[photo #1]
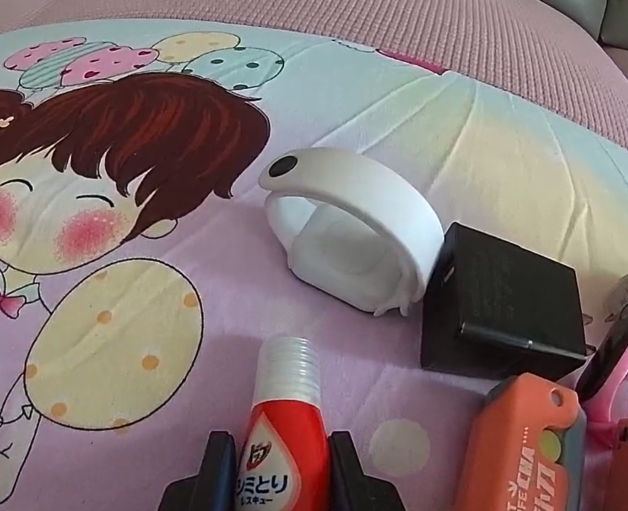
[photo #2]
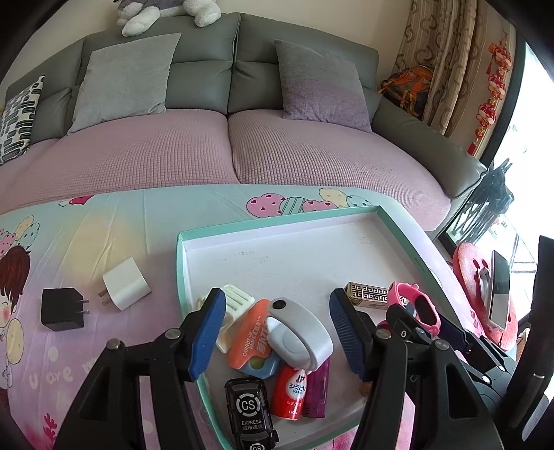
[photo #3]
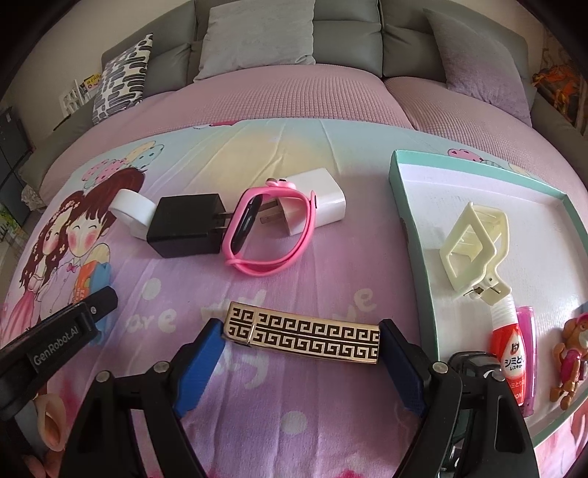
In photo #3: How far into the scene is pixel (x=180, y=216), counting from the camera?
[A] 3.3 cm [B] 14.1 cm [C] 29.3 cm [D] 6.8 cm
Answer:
B
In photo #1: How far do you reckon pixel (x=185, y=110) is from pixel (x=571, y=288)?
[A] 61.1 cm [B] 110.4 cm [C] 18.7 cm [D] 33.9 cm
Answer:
C
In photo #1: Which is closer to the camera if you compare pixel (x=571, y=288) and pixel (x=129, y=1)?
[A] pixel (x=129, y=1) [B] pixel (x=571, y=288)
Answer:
B
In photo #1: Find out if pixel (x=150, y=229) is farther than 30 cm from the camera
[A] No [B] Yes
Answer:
A
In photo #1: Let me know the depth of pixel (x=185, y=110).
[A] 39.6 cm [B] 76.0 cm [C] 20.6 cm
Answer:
C
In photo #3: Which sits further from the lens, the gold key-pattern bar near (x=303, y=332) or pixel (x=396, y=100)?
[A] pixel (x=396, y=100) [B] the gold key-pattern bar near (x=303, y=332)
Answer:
A
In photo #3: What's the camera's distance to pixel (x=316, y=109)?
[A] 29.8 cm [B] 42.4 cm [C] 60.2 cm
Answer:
A
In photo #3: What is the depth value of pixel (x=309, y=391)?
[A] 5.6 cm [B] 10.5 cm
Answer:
B
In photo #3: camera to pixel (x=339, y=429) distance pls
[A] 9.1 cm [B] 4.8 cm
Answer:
A
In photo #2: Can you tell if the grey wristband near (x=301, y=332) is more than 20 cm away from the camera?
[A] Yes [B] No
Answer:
B
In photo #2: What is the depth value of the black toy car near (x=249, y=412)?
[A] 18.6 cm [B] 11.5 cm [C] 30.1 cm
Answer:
B
